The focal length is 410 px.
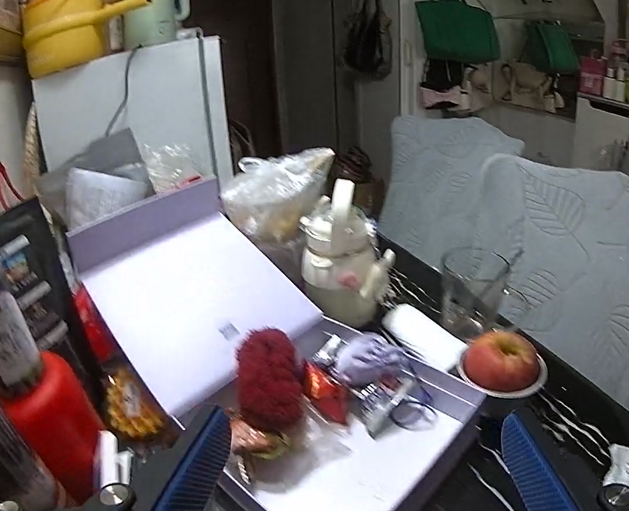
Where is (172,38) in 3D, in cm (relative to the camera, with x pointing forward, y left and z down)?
(94.2, 38.6, -57.8)

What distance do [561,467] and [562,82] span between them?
2807 mm

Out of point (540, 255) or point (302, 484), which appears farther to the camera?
point (540, 255)

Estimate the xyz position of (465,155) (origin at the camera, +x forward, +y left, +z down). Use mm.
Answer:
(923, -355, -246)

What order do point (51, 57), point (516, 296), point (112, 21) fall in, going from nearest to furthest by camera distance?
point (516, 296) < point (51, 57) < point (112, 21)

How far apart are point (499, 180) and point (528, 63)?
202.5cm

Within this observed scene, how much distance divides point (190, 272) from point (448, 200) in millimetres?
671

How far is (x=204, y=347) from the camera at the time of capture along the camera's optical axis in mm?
424

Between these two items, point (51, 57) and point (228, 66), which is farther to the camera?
point (228, 66)

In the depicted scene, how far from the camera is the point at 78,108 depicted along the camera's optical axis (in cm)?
86.8

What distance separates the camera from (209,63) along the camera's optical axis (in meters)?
0.980

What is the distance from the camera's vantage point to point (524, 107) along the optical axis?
2.083 m

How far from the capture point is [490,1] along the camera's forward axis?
188.5cm

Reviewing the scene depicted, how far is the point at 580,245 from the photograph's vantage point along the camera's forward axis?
537 millimetres

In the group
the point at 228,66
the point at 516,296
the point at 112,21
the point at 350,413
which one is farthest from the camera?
the point at 228,66

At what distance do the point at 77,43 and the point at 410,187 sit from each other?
945 mm

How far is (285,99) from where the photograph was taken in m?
3.814

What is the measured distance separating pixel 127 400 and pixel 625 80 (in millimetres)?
1923

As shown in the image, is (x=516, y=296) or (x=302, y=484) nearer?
(x=302, y=484)

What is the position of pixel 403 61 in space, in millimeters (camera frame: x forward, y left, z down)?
(1880, -417, -987)

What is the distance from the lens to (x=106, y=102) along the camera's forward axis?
0.896 meters

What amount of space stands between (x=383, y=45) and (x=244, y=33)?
193.5 centimetres

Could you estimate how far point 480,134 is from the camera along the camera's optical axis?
91.4 cm
